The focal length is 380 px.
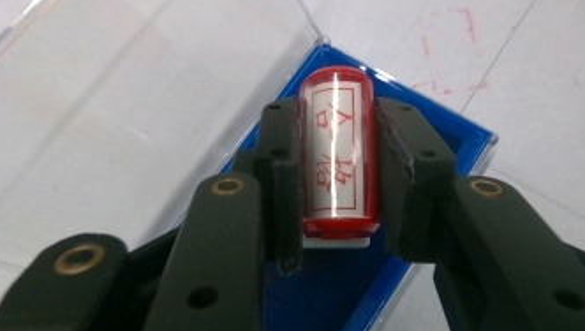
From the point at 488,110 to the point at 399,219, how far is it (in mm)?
105

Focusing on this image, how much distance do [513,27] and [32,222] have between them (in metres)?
0.245

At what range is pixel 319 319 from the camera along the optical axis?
0.138 metres

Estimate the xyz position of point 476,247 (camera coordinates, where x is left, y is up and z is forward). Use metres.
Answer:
(-0.032, -0.014, 0.065)

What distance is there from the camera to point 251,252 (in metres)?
0.063

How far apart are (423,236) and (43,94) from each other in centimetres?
21.1

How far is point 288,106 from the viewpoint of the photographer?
0.109 metres

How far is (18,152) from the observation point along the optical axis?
0.200 meters

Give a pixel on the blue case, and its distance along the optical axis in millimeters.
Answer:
(455, 129), 148 millimeters

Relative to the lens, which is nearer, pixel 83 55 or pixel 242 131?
pixel 242 131

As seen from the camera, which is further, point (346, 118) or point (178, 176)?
point (178, 176)

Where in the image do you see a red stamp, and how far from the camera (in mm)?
(339, 150), 104 mm

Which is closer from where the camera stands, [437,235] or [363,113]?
[437,235]

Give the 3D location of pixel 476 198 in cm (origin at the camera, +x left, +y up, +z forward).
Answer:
(-3.7, -0.7, 7.5)

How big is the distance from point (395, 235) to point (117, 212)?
139 mm

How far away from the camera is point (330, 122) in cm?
10.6

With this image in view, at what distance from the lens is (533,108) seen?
16.0 cm

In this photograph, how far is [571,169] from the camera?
150 millimetres

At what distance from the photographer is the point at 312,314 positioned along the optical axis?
13.9 centimetres
